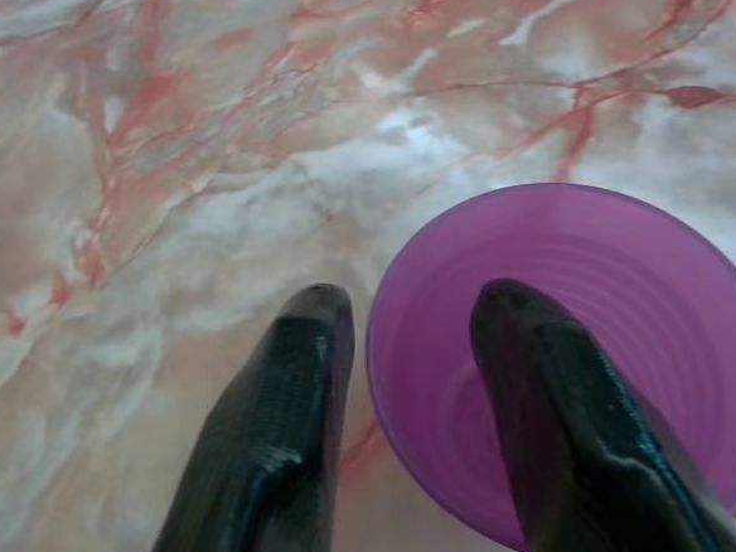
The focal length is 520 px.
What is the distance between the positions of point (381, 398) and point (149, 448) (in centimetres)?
12.8

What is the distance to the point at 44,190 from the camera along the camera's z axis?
0.273 m

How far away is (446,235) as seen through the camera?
116mm

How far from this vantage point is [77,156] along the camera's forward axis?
0.282 metres

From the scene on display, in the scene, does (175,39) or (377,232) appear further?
(175,39)

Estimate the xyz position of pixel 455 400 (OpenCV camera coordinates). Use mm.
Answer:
(17, 23, 97)

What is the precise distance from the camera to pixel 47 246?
0.826 ft

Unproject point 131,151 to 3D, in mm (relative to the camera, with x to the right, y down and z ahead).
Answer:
(-126, -66, 274)

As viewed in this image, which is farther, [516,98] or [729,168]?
[516,98]

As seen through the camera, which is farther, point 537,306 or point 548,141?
point 548,141

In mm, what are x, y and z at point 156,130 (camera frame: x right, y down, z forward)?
(-115, -79, 279)

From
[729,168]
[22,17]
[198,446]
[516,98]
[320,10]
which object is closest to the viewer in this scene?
[198,446]

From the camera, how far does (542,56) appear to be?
9.75 inches

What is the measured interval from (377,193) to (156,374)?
0.117m

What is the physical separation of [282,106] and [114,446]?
17.7cm

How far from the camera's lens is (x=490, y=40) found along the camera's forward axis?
0.260 metres

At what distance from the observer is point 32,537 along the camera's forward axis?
18.1 centimetres

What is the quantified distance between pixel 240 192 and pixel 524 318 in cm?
19.0

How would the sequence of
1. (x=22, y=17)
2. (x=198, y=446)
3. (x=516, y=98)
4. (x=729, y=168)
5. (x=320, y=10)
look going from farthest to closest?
1. (x=22, y=17)
2. (x=320, y=10)
3. (x=516, y=98)
4. (x=729, y=168)
5. (x=198, y=446)

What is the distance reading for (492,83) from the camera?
24.5 centimetres

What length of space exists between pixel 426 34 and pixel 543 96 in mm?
78

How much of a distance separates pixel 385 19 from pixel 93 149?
0.581 ft

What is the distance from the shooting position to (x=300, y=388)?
0.217 feet
